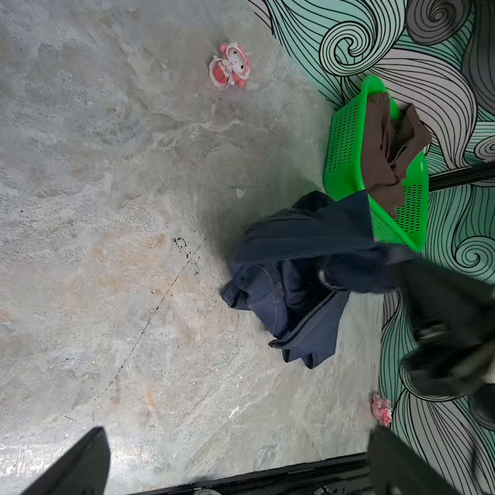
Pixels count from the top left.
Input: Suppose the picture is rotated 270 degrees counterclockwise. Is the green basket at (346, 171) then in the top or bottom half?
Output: bottom
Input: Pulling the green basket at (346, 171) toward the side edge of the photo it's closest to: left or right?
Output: right
